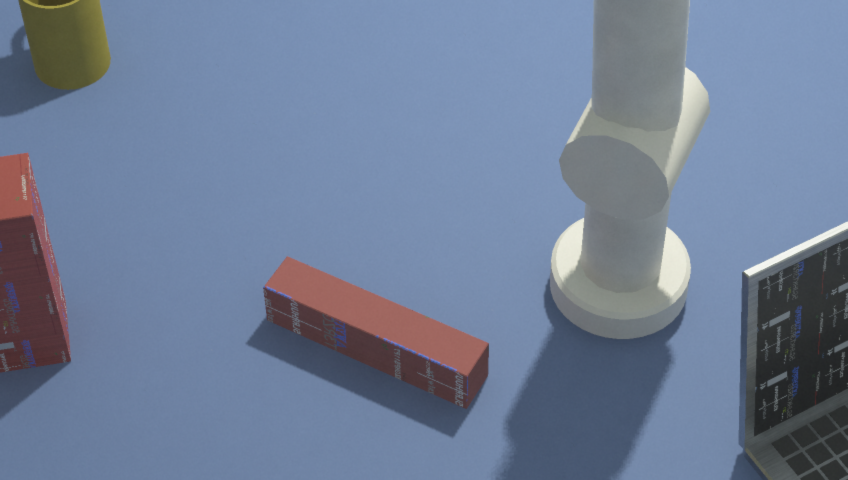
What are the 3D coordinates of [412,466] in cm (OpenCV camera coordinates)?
(-0.9, 18.1, 149.7)

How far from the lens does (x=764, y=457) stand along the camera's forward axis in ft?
4.87

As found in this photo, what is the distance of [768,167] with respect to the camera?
169.7 cm

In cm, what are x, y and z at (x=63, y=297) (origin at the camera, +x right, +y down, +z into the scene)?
(-30.5, 4.9, 158.7)

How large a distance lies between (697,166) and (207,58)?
476 mm

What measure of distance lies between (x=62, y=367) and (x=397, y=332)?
284 mm

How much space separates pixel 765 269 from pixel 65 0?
2.475ft

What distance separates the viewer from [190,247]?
1.64 metres

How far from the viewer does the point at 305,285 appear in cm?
155.6

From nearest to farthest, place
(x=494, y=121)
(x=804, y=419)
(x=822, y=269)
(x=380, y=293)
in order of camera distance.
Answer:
(x=822, y=269)
(x=804, y=419)
(x=380, y=293)
(x=494, y=121)

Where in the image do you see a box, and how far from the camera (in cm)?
[377,332], 152.4 cm

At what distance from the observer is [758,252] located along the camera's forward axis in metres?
1.63

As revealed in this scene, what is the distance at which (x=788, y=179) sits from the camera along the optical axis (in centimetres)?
168.8

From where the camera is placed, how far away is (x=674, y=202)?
1672 millimetres

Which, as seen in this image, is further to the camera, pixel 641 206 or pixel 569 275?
pixel 569 275

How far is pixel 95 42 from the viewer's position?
1744 mm

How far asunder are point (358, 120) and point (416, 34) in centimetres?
12.5

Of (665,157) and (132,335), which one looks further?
(132,335)
